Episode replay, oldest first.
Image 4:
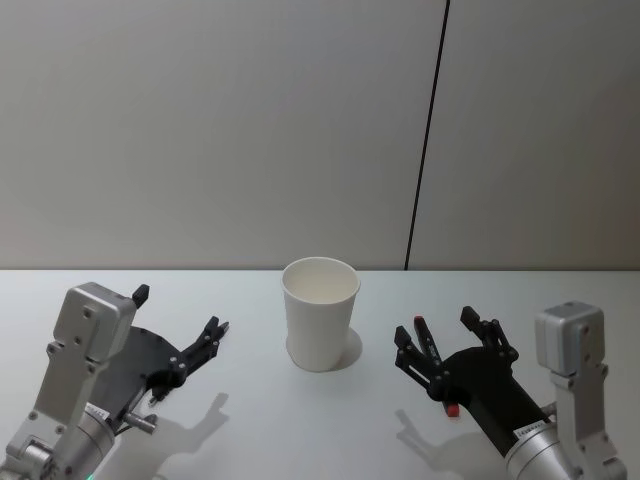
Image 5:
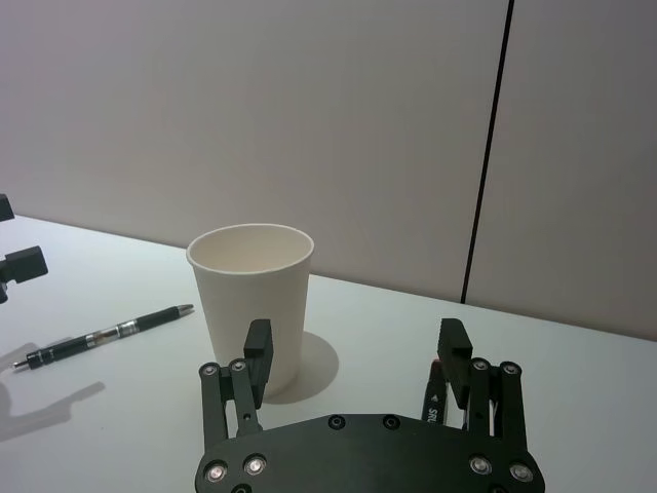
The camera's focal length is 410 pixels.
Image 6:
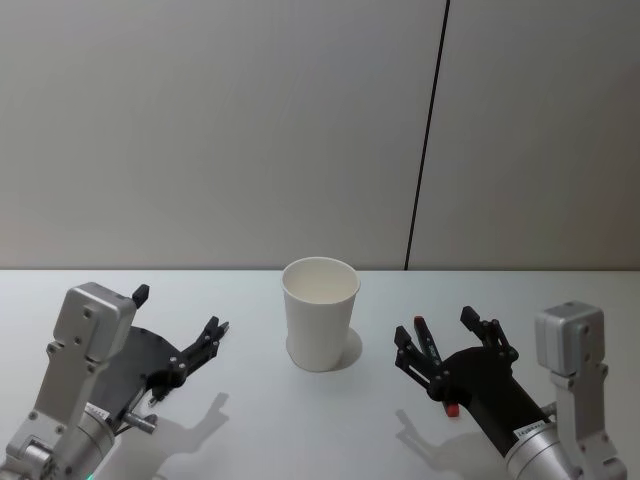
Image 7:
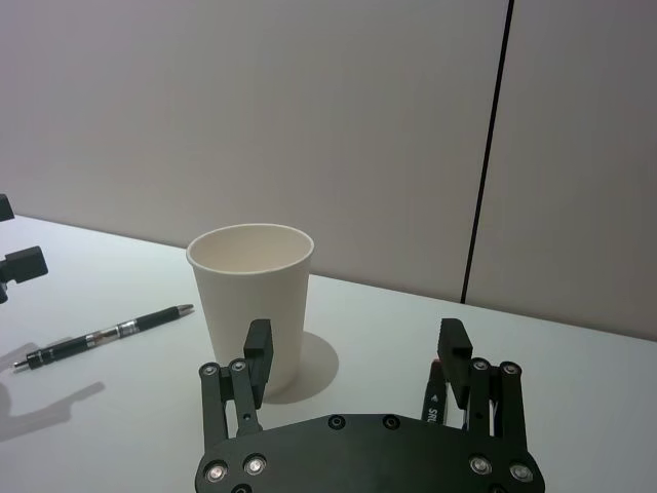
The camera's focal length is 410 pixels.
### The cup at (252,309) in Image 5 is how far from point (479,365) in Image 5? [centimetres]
15.5

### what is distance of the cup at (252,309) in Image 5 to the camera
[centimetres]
26.2

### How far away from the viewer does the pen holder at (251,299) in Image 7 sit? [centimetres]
25.8

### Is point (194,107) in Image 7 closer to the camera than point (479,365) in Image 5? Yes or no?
No

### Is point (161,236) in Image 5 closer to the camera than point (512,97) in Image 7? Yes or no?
No

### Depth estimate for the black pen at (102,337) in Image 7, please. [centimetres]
35.8

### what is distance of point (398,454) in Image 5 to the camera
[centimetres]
10.7

